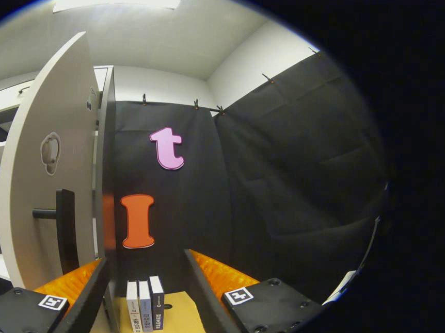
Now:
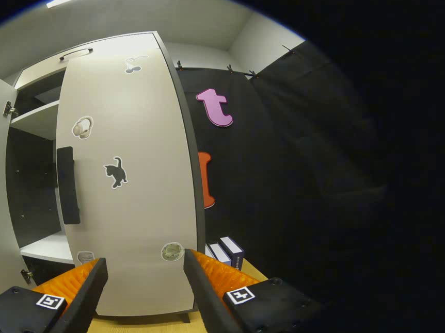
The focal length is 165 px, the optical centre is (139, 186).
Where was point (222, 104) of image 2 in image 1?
[176, 145]
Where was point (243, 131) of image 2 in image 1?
[193, 174]
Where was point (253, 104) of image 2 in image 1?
[212, 144]
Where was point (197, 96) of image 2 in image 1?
[152, 136]
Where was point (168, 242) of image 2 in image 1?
hidden
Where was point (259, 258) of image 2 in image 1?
hidden
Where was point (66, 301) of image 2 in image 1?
on the gripper
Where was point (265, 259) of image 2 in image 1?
hidden
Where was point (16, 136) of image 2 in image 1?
out of view
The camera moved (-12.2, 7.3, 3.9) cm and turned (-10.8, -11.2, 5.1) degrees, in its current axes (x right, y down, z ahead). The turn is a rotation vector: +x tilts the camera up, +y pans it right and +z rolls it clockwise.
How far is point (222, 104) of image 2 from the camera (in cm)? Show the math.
Match in image 1: (176, 145)
Lens distortion: too large to triangulate
Estimated depth ~ 73.9 cm
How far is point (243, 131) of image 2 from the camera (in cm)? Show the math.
Match in image 1: (193, 174)
Lens distortion: too large to triangulate
Estimated depth ~ 73.0 cm
